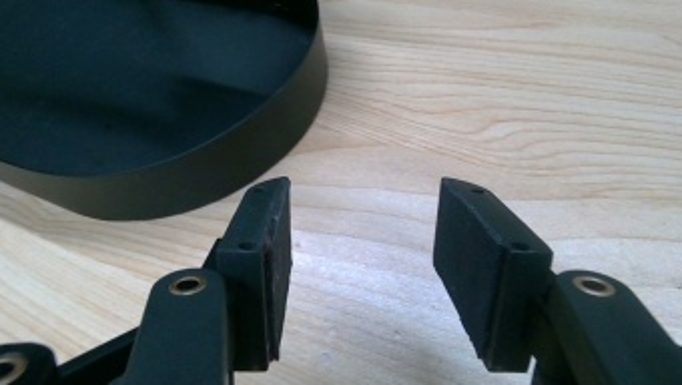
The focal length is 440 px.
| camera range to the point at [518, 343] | 0.078m |
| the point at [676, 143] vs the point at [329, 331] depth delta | 0.027m |
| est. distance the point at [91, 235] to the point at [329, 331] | 0.104m |
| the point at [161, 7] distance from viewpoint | 0.255m |
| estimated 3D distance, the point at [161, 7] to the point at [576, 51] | 0.224m |
